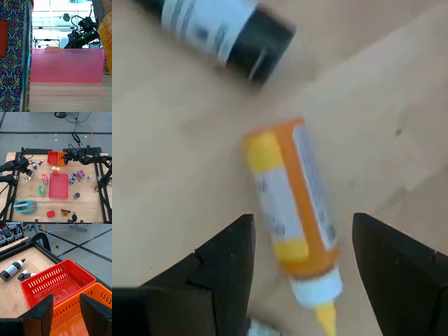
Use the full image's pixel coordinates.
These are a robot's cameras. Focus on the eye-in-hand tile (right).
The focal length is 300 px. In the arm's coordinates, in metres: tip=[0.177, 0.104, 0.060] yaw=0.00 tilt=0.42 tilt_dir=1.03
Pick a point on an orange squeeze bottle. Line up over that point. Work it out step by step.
Orange squeeze bottle: at (293, 210)
Going straight down, the gripper lands at: (280, 213)
Gap right in the picture ≈ 0.006 m
Gap up in the picture ≈ 0.001 m
Picture right, in the arm's axes = (cos(yaw), sin(yaw)) = (cos(0.00), sin(0.00)) = (1.000, 0.000)
Picture up, in the arm's axes = (-sin(yaw), cos(yaw)) = (0.000, 1.000)
Move = gap right * picture right + gap up * picture up = 0.006 * (1.000, 0.000) + 0.001 * (0.000, 1.000) = (0.006, 0.001) m
New position = tip + move = (0.177, 0.104) + (0.006, 0.001) = (0.183, 0.105) m
Distance to move = sqrt(0.006^2 + 0.001^2) = 0.006 m
Lined up before the move (within 0.02 m)? 0.006 < 0.02, so yes
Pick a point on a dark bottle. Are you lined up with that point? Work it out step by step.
Dark bottle: at (217, 26)
Going straight down, the gripper lands at: (280, 213)
Gap right in the picture ≈ -0.028 m
Gap up in the picture ≈ 0.084 m
Picture right, in the arm's axes = (cos(yaw), sin(yaw)) = (cos(0.00), sin(0.00)) = (1.000, 0.000)
Picture up, in the arm's axes = (-sin(yaw), cos(yaw)) = (0.000, 1.000)
Move = gap right * picture right + gap up * picture up = -0.028 * (1.000, 0.000) + 0.084 * (0.000, 1.000) = (-0.028, 0.084) m
New position = tip + move = (0.177, 0.104) + (-0.028, 0.084) = (0.149, 0.188) m
Distance to move = sqrt((-0.028)^2 + 0.084^2) = 0.089 m
Lined up (within 0.02 m)? 0.089 >= 0.02, so no
